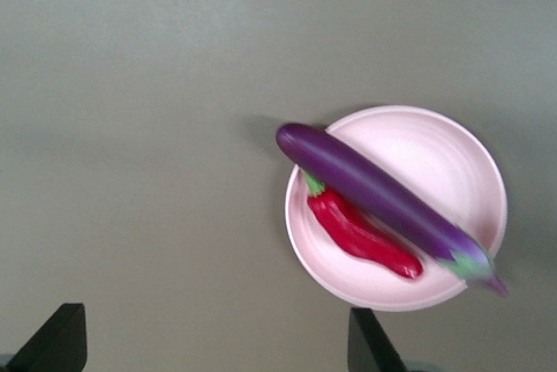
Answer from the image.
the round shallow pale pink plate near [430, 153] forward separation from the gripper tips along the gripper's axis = 0.26 m
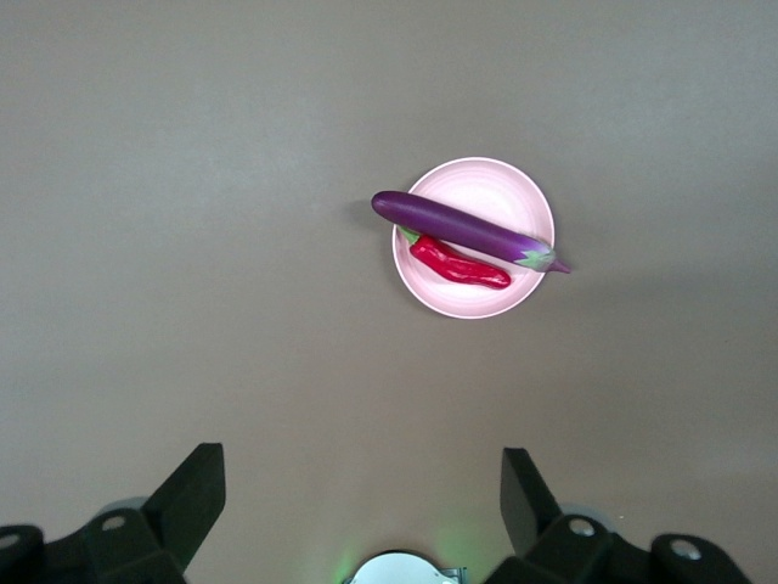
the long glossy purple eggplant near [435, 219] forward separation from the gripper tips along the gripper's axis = 0.38 m
